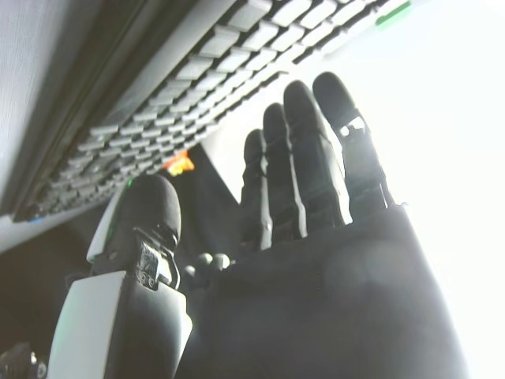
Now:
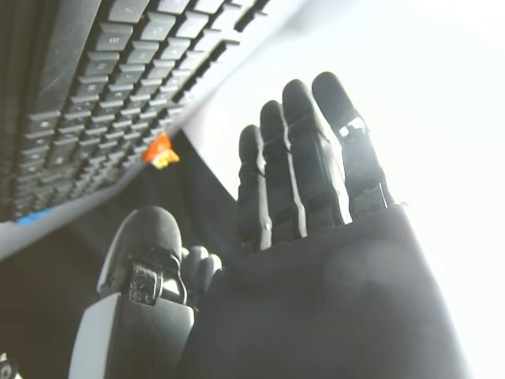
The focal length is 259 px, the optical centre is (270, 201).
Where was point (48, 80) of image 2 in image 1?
[124, 101]
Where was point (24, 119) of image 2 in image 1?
[85, 133]
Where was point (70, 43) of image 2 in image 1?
[158, 71]
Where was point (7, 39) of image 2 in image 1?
[102, 64]
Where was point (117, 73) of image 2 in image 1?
[182, 96]
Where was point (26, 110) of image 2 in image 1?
[90, 125]
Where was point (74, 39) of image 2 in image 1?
[163, 69]
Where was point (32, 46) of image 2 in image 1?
[122, 72]
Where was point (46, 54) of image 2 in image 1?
[133, 80]
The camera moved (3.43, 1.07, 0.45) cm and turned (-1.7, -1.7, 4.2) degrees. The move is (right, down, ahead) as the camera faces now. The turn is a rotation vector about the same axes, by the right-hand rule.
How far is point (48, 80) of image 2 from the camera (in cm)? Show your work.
In image 1: (124, 101)
Lens distortion: small
Without the rotation = (124, 101) rotated by (1.7, 1.7, -4.2) degrees = (125, 105)
Parallax in x = 125 - 48 = 77 px
Pixels from centre = 125 - 270 = -145 px
Depth = (focal length × move right - pixels from centre × move ahead) / parallax = (259 × 3.43 - (-145) × 0.45) / 77 = (888.37 - (-65.25)) / 77 = 953.62 / 77 = 12.4 cm
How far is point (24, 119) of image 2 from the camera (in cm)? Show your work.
In image 1: (85, 133)
Lens distortion: small
Without the rotation = (85, 133) rotated by (1.7, 1.7, -4.2) degrees = (90, 140)
Parallax in x = 90 - 24 = 66 px
Pixels from centre = 90 - 270 = -180 px
Depth = (focal length × move right - pixels from centre × move ahead) / parallax = (259 × 3.43 - (-180) × 0.45) / 66 = (888.37 - (-81)) / 66 = 969.37 / 66 = 14.7 cm
